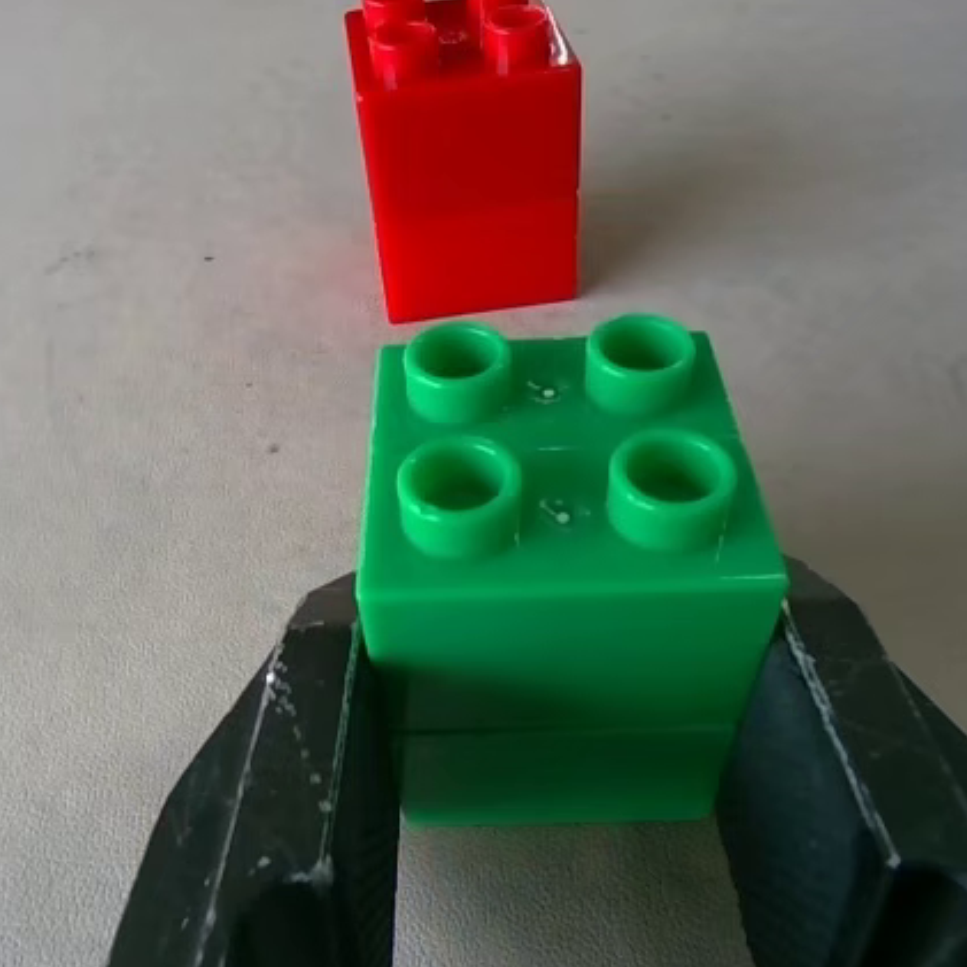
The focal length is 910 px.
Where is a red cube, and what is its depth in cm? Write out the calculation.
Position in the image: (469, 83)
Edge pixels: (363, 156), (579, 126)
Span in the image = √((579 − 363)² + (156 − 126)²) = 218 px
Actual span ≈ 3.1 cm
Depth = focal length × actual span ÷ span in the image = 910 × 3.1 ÷ 218 = 12.9 cm
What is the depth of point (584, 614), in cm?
7.1
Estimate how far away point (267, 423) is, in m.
0.135
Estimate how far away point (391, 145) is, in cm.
12.8
